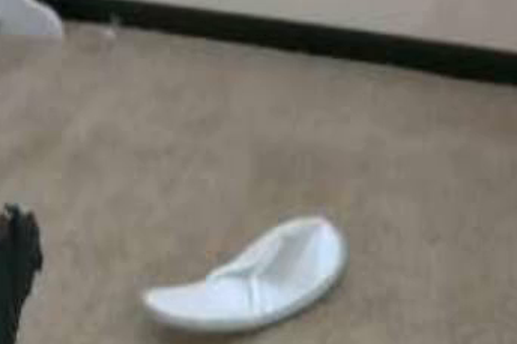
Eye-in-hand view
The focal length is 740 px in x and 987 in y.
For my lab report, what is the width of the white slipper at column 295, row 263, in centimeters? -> Probably around 7.8 cm.
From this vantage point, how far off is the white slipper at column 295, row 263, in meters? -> The white slipper at column 295, row 263 sits about 0.818 m away.
